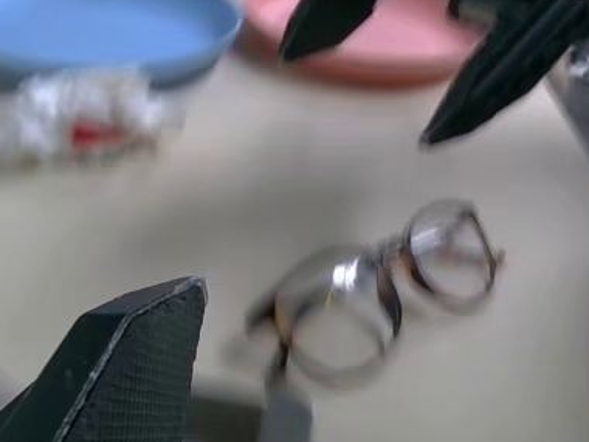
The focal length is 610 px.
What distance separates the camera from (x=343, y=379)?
0.731 feet

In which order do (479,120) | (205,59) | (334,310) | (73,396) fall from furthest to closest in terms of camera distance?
(205,59) > (334,310) > (479,120) > (73,396)

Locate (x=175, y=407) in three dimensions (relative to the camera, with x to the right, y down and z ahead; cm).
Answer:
(-1.7, 2.7, 8.8)

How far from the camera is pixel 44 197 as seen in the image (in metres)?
0.302

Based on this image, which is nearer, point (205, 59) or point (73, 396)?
point (73, 396)

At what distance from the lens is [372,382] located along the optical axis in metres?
0.222

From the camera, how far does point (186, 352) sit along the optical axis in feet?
0.309

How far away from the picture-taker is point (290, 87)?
41.2cm

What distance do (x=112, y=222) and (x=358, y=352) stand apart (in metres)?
0.132

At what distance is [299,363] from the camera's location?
8.96 inches

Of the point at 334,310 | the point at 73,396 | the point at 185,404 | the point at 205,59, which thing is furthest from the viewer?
the point at 205,59

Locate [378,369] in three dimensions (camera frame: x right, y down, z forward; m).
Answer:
(0.032, 0.056, 0.227)

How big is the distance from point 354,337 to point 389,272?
1.71 inches

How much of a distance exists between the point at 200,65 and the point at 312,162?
0.119 metres

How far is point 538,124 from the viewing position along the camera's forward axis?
39.9 centimetres

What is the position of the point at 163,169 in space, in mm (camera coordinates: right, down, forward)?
(-68, -26, 328)

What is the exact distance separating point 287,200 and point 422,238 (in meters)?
0.070

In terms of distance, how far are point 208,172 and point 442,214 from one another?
0.124 metres

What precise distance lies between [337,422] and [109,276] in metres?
0.115

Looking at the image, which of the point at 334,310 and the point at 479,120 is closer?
the point at 479,120

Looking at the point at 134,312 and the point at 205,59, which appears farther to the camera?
the point at 205,59

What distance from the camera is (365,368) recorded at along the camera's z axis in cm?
22.7

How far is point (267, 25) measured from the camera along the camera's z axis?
17.52 inches
